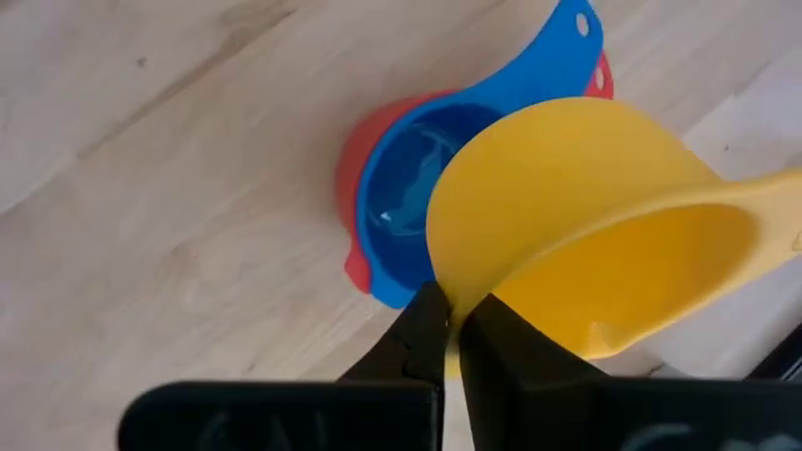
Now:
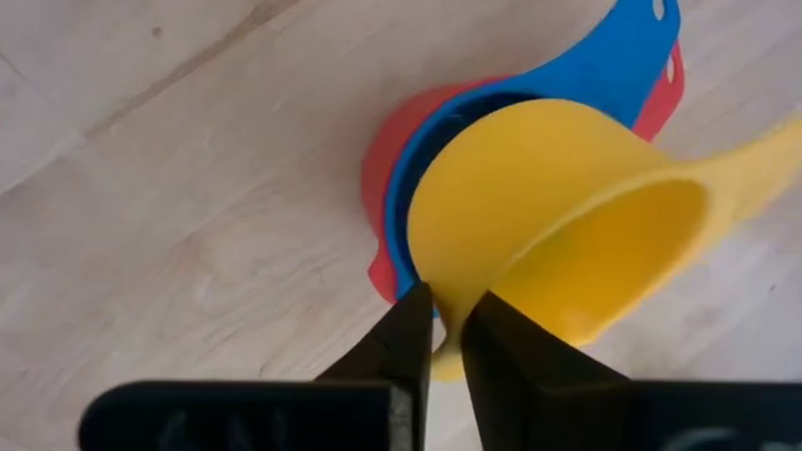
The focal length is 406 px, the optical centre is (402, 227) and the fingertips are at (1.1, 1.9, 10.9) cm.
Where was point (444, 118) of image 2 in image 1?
[405, 128]
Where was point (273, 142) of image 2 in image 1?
[252, 156]
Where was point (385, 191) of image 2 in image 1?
[355, 195]
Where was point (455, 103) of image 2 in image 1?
[414, 114]
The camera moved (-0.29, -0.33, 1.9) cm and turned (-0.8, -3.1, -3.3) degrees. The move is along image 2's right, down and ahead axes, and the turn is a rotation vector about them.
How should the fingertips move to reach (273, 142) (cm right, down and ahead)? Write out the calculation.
In image 1: (252, 156)
Lens distortion: small
Without the rotation = (252, 156) rotated by (0.8, 3.1, 3.3) degrees = (281, 144)
Disparity in x = 281 - 273 = 8 px, too small to triangulate
Depth by eye: about 15.9 cm
Right of the camera = (x - centre x) * depth / focal length = (273 - 402) * 15.9 / 406 = -5.1 cm
Down from the camera = (y - centre y) * depth / focal length = (142 - 227) * 15.9 / 406 = -3.3 cm
Offset = (right, down, depth) - fingertips = (-5.1, -3.3, 15.9) - (1.1, 1.9, 10.9) = (-6.2, -5.2, 5.0) cm
Between the fingers? no
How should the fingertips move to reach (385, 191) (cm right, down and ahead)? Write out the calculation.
In image 1: (355, 195)
Lens distortion: small
Without the rotation = (355, 195) rotated by (0.8, 3.1, 3.3) degrees = (379, 187)
Disparity in x = 379 - 385 = -6 px, too small to triangulate
Depth by eye: about 12.1 cm
Right of the camera = (x - centre x) * depth / focal length = (385 - 402) * 12.1 / 406 = -0.5 cm
Down from the camera = (y - centre y) * depth / focal length = (191 - 227) * 12.1 / 406 = -1.1 cm
Offset = (right, down, depth) - fingertips = (-0.5, -1.1, 12.1) - (1.1, 1.9, 10.9) = (-1.6, -3.0, 1.2) cm
Between the fingers? no
